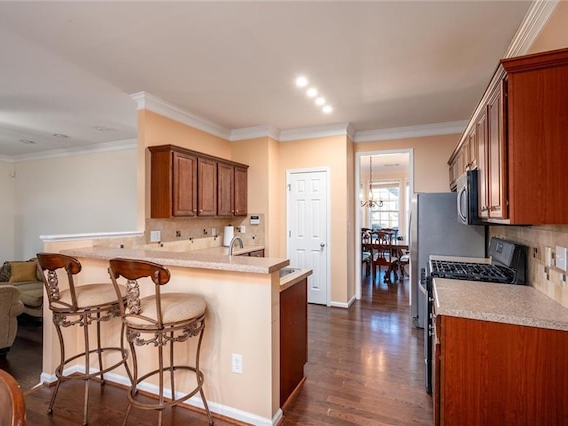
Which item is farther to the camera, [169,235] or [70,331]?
[169,235]

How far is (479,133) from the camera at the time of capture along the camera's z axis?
84.9 inches

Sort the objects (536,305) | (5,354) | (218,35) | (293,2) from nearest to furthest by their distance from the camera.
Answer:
(536,305) < (293,2) < (218,35) < (5,354)

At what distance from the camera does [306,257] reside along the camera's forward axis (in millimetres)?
4667

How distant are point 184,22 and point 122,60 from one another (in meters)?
0.89

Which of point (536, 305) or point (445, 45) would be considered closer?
point (536, 305)

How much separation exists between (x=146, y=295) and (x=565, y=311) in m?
2.70

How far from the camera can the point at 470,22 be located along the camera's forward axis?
205 centimetres

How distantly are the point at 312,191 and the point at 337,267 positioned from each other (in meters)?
1.25

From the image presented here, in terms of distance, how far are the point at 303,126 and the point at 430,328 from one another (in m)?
3.31

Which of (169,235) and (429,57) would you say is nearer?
(429,57)

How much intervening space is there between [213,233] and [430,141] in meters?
3.65

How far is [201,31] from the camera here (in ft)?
7.21

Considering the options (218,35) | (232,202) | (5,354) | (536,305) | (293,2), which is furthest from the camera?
(232,202)

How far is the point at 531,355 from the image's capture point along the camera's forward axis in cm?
137

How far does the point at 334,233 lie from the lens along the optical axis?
4.47 meters

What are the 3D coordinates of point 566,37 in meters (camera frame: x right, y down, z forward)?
(1.53, -0.95, 1.53)

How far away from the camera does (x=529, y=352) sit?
1370 millimetres

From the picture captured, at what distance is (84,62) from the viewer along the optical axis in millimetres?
2678

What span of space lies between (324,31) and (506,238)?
2381 millimetres

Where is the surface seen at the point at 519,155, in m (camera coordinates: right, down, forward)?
(1.23, -0.30, 1.48)

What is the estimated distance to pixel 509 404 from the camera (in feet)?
4.58

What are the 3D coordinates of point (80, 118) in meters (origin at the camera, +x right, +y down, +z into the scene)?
(-2.94, -1.37, 4.30)
